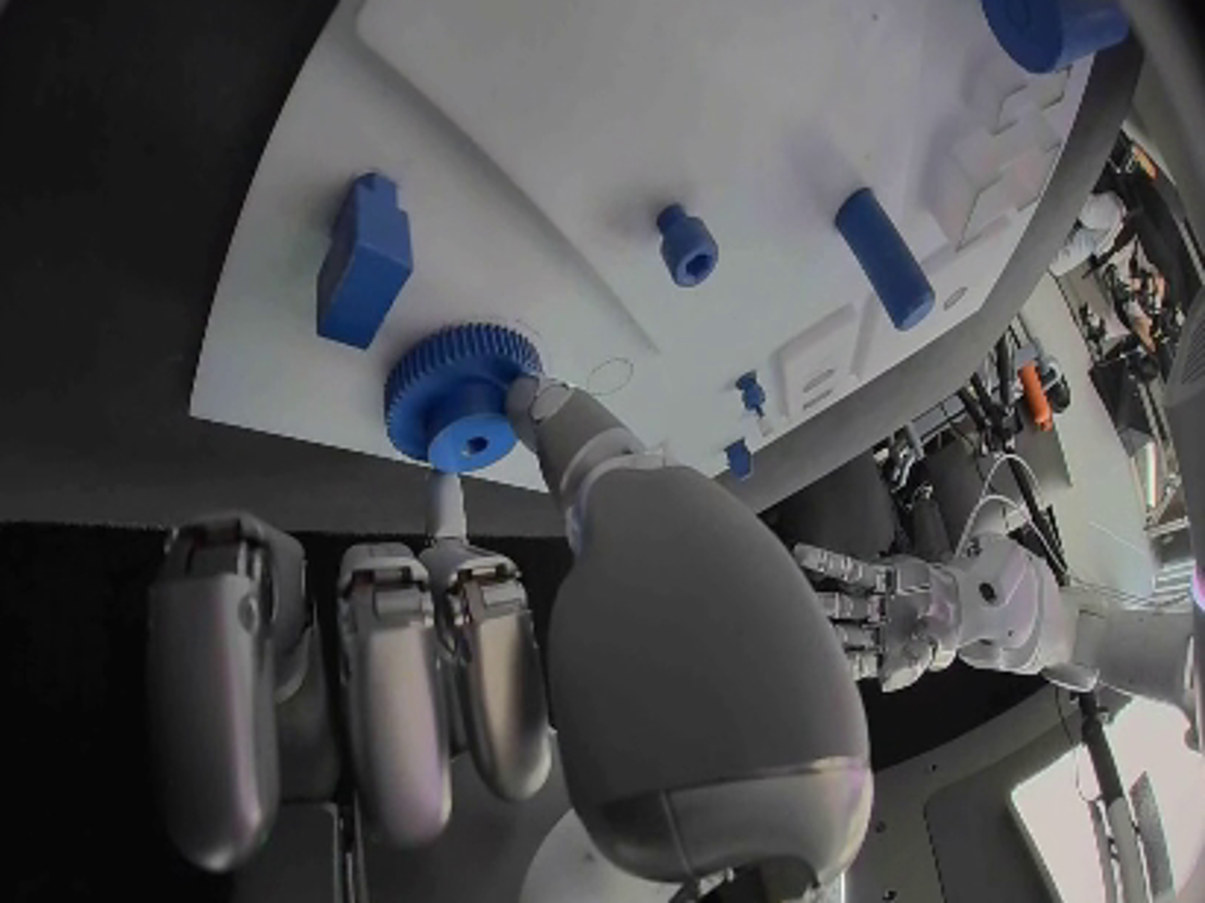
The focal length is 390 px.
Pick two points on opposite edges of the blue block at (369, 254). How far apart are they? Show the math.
True size ≈ 3.1 cm
Edges: (345, 345), (389, 181)
Apparent size = √((389 − 345)² + (345 − 181)²) = 170 px
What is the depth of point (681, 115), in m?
0.07
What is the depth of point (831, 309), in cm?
16.9
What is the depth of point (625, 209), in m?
0.08
